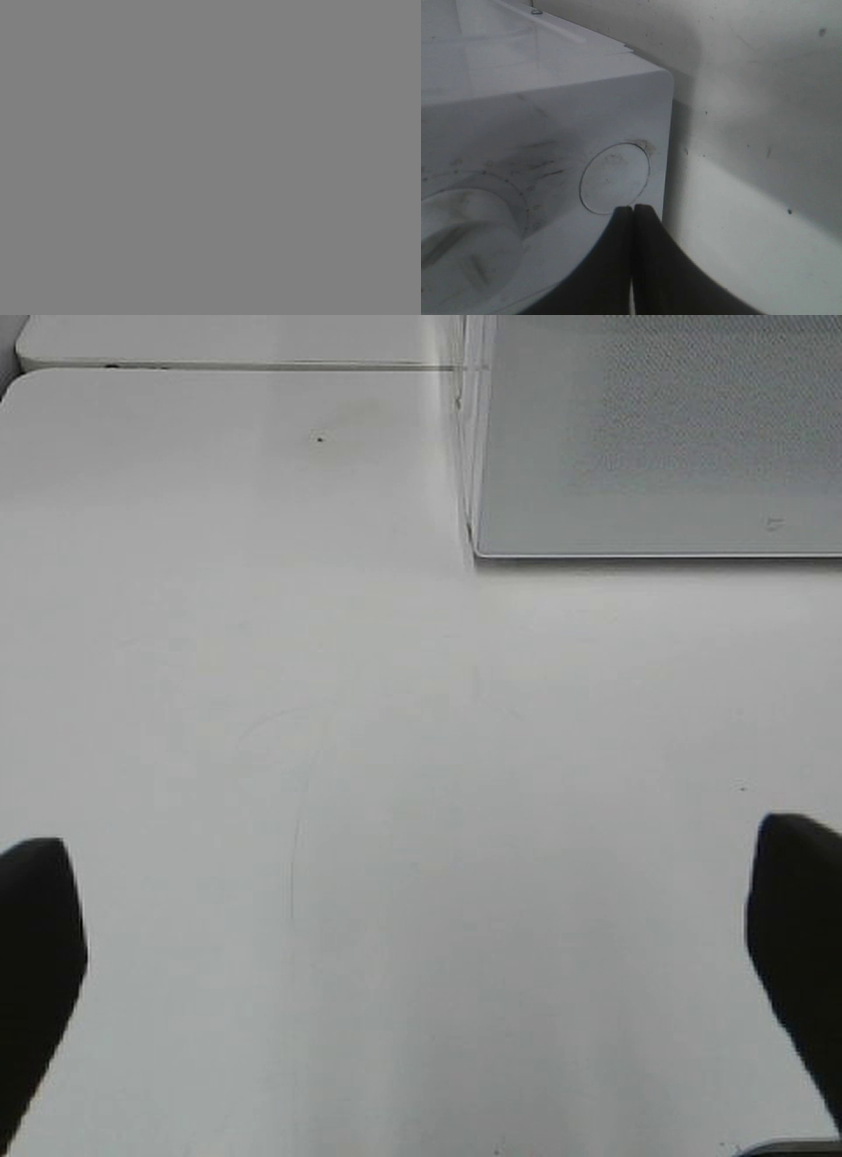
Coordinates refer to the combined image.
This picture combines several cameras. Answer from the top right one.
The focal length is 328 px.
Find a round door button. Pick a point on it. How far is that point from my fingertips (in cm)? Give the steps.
Where the fingertips would meet: pixel (632, 230), depth ≈ 12.0 cm
Round door button: pixel (615, 178), depth ≈ 14.5 cm
Ahead = object depth − fingertip depth = 14.5 − 12.0 = 2.5 cm
Right of the fingertips ≈ -0.7 cm
Down from the fingertips ≈ -1.6 cm
Distance = √(ahead² + right² + down²) = √(2.5² + (-0.7)² + (-1.6)²) = 3.0 cm
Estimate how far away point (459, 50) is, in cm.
14.6
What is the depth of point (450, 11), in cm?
24.8
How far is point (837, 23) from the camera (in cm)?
9.9
